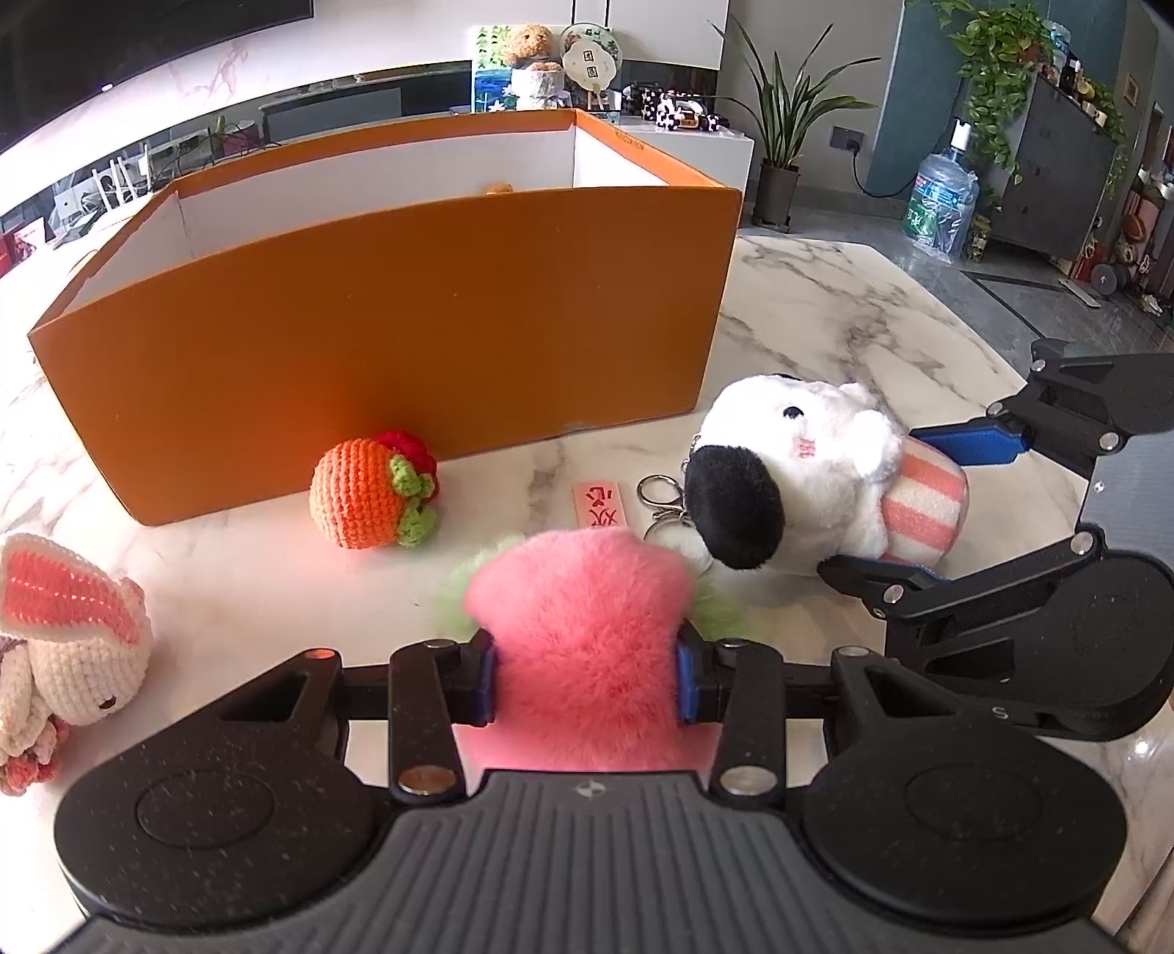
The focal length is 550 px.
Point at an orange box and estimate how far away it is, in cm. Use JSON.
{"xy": [412, 330], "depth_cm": 19.0}
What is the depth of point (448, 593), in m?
0.20
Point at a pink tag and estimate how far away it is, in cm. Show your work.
Pixel: (602, 506)
Edges: (574, 504), (623, 504)
Apparent size = 623 − 574 = 49 px
True size ≈ 2.1 cm
Distance = focal length × true size / apparent size = 550 × 2.1 / 49 = 23.6 cm
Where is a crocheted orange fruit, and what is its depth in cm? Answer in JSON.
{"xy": [371, 492], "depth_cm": 18.5}
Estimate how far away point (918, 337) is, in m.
0.36
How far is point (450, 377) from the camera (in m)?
0.21
